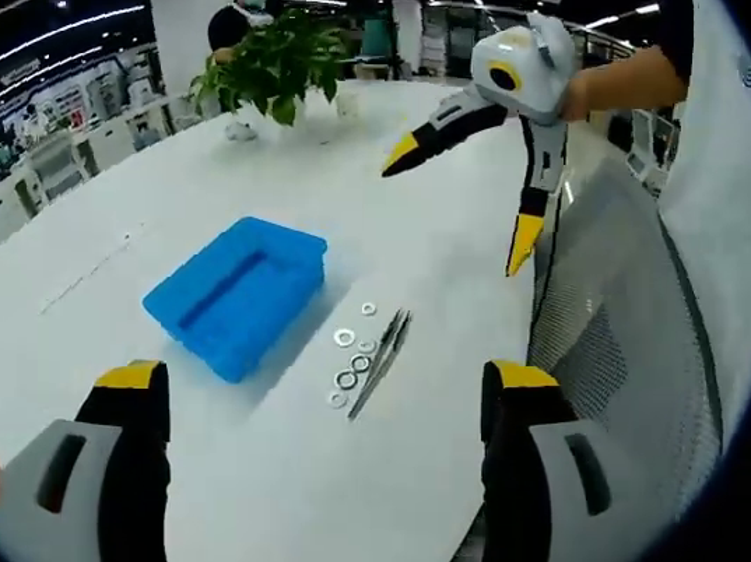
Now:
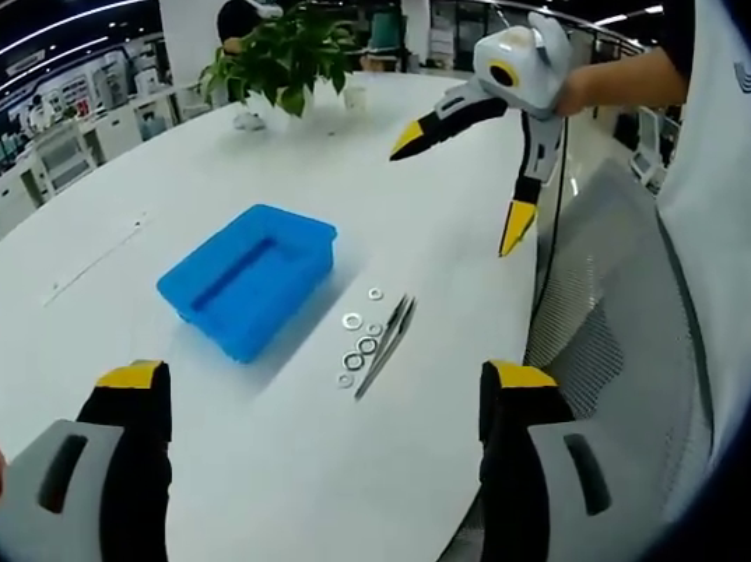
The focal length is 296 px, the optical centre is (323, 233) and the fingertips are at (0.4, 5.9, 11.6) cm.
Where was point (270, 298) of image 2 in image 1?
[258, 315]
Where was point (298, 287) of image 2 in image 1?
[290, 301]
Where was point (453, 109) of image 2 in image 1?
[450, 119]
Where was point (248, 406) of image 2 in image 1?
[240, 424]
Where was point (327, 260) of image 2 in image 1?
[318, 274]
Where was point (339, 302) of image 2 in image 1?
[330, 318]
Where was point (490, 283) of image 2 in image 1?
[487, 295]
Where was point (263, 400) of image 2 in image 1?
[255, 418]
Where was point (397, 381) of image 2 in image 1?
[393, 398]
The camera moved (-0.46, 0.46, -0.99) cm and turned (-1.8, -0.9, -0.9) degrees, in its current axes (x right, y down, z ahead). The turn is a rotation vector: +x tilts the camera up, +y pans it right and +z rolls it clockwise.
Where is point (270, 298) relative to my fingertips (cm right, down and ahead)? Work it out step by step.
Same point in image 1: (258, 315)
Lens distortion: small
Without the rotation = (258, 315) rotated by (1.8, 0.9, 0.9) degrees = (262, 304)
Shift in x = 262 - 270 = -8 px, too small to triangulate
Estimated depth: about 25.0 cm
Right of the camera: about -4.6 cm
Down from the camera: about 5.6 cm
Offset = (right, down, depth) - fingertips = (-4.6, 5.6, 25.0) - (0.4, 5.9, 11.6) = (-5.0, -0.3, 13.4) cm
Between the fingers? no
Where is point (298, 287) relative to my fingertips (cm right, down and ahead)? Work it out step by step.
Same point in image 1: (290, 301)
Lens distortion: small
Without the rotation = (290, 301) rotated by (1.8, 0.9, 0.9) degrees = (294, 291)
Shift in x = 294 - 298 = -4 px, too small to triangulate
Estimated depth: about 28.6 cm
Right of the camera = (x - centre x) * depth / focal length = (298 - 323) * 28.6 / 296 = -2.4 cm
Down from the camera = (y - centre y) * depth / focal length = (287 - 233) * 28.6 / 296 = 5.2 cm
Offset = (right, down, depth) - fingertips = (-2.4, 5.2, 28.6) - (0.4, 5.9, 11.6) = (-2.8, -0.7, 17.0) cm
Between the fingers? no
